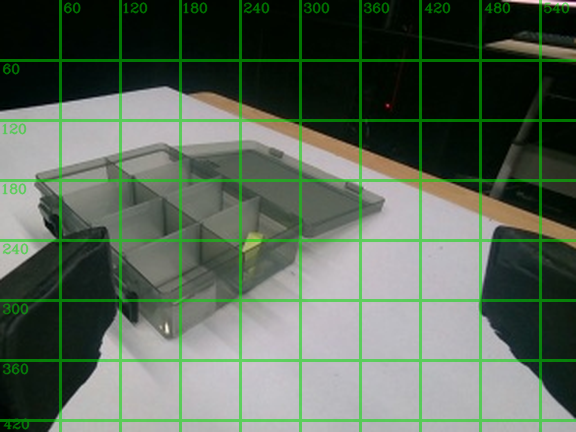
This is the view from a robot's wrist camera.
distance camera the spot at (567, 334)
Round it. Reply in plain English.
3 in.
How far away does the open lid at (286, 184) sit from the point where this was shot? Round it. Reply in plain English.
Maybe 17 in.
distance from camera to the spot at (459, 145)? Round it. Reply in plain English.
Roughly 75 in.
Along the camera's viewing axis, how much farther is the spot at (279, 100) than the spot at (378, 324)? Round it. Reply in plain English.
by 57 in
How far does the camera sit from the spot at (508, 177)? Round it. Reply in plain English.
I'd estimate 63 in.
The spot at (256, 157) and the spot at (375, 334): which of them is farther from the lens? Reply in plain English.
The spot at (256, 157), by depth.
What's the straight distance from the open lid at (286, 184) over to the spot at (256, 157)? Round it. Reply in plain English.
~3 in
